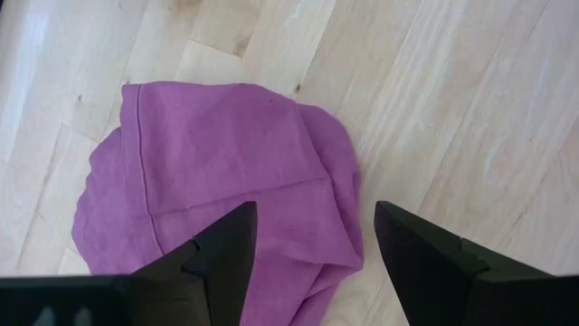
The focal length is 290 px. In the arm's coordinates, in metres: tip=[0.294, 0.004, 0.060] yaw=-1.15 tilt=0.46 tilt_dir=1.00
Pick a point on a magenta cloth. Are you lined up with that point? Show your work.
Magenta cloth: pixel (213, 146)
Spot straight below the gripper: (335, 203)
Gap right in the image ≈ -0.067 m
Gap up in the image ≈ 0.031 m
Image right, in the arm's axes = (cos(yaw), sin(yaw)) = (cos(-1.15), sin(-1.15)) = (0.408, -0.913)
Image up, in the arm's axes = (-sin(yaw), cos(yaw)) = (0.913, 0.408)
Move = gap right × image right + gap up × image up = -0.067 × (0.408, -0.913) + 0.031 × (0.913, 0.408) = (0.001, 0.074) m
New position = tip + move = (0.294, 0.004) + (0.001, 0.074) = (0.295, 0.078) m
Length of the move = √(0.001² + 0.074²) = 0.074 m
Lined up (within 0.02 m)? 0.074 ≥ 0.02, so no
